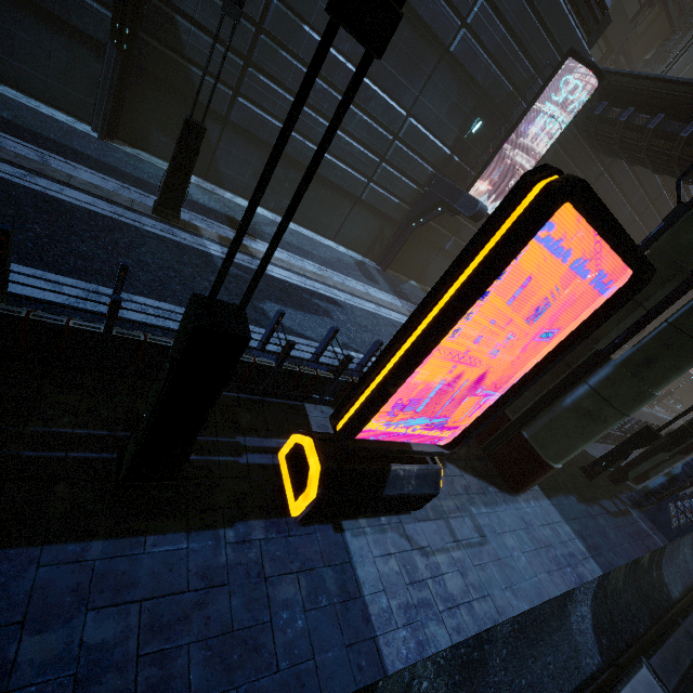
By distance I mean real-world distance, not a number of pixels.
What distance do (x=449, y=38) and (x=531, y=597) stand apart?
16834mm

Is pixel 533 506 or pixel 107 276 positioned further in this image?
pixel 533 506

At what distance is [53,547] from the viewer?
3189mm

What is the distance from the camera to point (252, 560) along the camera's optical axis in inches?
159

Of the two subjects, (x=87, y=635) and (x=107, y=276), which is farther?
(x=107, y=276)

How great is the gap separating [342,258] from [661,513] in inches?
584

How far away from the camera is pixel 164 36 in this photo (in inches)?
401

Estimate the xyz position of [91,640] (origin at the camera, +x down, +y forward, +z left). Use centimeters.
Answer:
(245, 289, 213)

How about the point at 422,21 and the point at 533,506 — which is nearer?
the point at 533,506

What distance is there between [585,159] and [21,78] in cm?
2333

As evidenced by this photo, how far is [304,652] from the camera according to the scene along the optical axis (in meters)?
3.64

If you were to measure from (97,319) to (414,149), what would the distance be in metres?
14.1

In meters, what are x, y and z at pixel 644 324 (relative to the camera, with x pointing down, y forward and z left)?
(-0.44, 6.88, -5.92)

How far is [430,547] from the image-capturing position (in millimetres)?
5648

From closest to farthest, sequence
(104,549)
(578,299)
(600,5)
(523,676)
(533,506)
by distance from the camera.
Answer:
(104,549) < (578,299) < (523,676) < (533,506) < (600,5)

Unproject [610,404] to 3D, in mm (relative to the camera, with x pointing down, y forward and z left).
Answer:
(1165, 6969, -5303)

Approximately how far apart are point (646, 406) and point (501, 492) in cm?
3782

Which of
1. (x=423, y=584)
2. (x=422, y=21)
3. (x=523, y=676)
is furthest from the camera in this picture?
(x=422, y=21)

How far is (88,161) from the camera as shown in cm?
916

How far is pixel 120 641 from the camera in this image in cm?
297

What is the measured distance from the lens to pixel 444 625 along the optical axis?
474cm

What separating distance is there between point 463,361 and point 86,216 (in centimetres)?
1256

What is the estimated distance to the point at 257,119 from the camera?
40.2 ft
